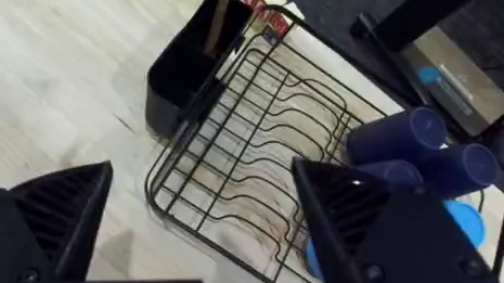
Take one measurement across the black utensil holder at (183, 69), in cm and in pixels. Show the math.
Physical size ≈ 17.5 cm
Opposite edges: (151, 127), (242, 3)
Apparent size = √((242 − 151)² + (127 − 3)²) = 154 px
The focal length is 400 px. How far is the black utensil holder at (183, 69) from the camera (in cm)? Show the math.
Distance from the camera = focal length × physical size / apparent size = 400 × 17.5 / 154 = 45.5 cm
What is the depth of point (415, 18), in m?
1.533
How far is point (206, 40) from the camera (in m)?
0.500
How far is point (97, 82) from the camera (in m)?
0.505
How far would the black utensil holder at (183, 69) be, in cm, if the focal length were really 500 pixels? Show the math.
Distance from the camera = focal length × physical size / apparent size = 500 × 17.5 / 154 = 56.8 cm
